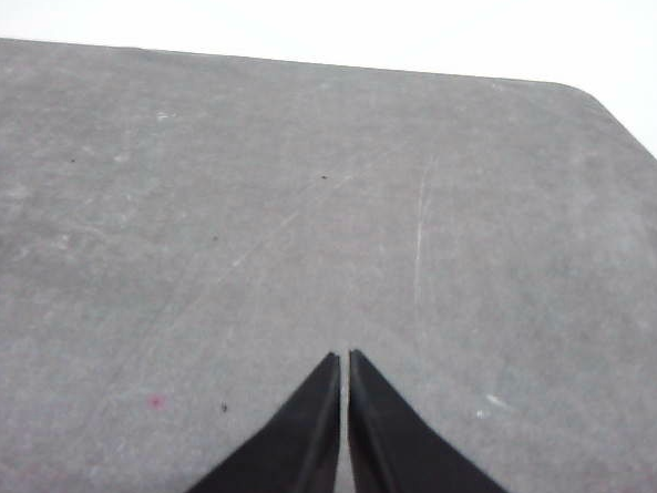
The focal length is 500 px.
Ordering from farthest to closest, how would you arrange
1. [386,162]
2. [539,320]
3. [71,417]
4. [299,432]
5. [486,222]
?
[386,162] → [486,222] → [539,320] → [71,417] → [299,432]

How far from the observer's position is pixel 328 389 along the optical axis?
0.335ft

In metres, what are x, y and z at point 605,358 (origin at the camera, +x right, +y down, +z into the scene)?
(0.181, 0.073, 0.324)

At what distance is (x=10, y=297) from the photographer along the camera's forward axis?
0.326 metres

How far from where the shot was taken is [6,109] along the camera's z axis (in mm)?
513

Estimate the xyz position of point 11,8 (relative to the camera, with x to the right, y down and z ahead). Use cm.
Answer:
(-39.9, -30.0, 64.2)

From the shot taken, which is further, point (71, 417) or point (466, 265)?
point (466, 265)

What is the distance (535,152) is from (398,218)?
214mm

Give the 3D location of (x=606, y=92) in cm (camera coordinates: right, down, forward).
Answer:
(39.6, -22.0, 70.8)

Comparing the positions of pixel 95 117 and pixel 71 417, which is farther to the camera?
pixel 95 117

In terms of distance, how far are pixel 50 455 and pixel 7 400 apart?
0.045 m

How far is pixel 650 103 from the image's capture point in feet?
2.329

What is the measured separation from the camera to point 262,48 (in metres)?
0.675

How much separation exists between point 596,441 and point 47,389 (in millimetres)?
304

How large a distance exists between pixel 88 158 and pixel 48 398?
25.1 centimetres

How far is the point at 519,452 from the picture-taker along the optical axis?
269mm

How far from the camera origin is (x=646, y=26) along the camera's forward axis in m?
0.650

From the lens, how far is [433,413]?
11.16 inches

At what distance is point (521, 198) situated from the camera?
0.465 m

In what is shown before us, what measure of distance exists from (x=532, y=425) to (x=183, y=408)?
7.68 inches

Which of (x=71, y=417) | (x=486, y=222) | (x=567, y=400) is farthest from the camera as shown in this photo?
(x=486, y=222)

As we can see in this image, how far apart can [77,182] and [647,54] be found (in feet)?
2.364

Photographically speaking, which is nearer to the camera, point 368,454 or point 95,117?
point 368,454
